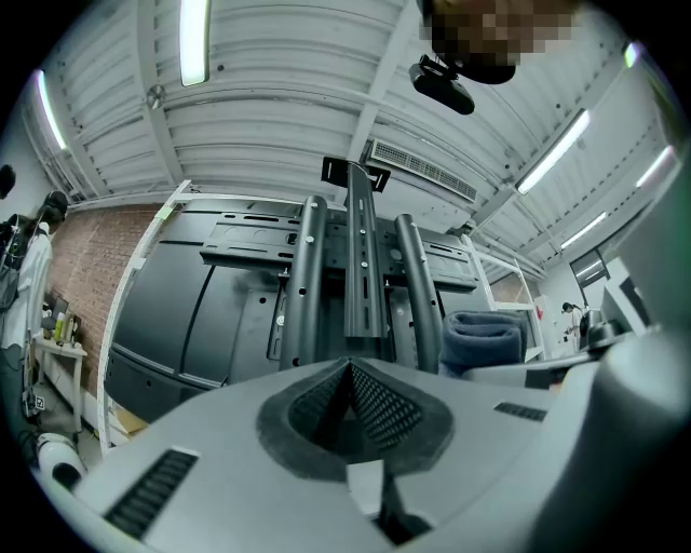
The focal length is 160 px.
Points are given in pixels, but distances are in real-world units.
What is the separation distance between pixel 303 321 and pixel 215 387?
0.757 ft

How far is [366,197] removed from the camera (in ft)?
1.410

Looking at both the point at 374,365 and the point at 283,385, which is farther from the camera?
the point at 374,365

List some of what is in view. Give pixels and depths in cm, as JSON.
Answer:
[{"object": "cloth", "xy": [479, 337], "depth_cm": 9.8}]

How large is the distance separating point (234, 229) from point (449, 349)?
405 millimetres

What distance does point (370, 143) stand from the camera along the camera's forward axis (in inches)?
47.56

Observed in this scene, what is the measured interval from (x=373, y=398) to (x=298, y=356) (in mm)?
123

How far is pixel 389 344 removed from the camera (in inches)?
11.84

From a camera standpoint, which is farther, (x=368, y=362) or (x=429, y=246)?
(x=429, y=246)

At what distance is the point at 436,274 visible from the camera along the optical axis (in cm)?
35.9

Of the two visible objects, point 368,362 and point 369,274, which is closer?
point 368,362

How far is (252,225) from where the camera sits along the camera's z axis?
313 mm

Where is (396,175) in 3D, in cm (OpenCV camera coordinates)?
(45.6, -93.2, 130.6)

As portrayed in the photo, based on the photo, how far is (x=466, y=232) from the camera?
178.7cm

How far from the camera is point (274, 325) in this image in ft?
0.893

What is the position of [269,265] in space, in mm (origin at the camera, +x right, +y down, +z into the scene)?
(-145, -24, 288)

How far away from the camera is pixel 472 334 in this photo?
0.359 feet

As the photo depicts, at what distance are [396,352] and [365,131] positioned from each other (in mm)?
1536
